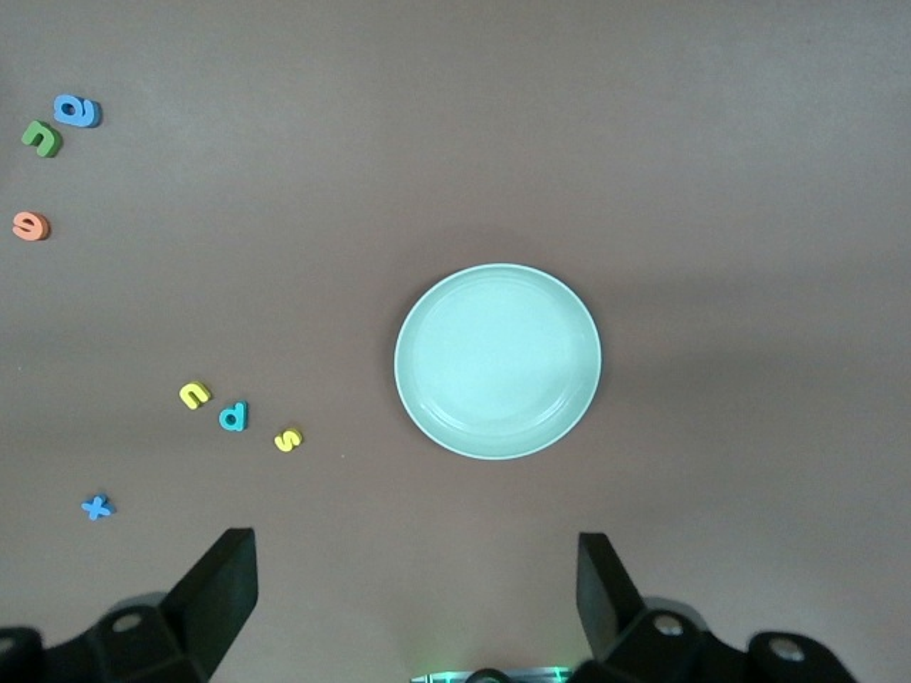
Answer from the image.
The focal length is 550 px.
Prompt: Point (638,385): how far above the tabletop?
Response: 0.0 inches

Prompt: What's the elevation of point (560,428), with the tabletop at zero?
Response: 0.8 inches

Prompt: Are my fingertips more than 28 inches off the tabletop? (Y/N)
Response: N

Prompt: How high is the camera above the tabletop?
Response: 20.7 inches

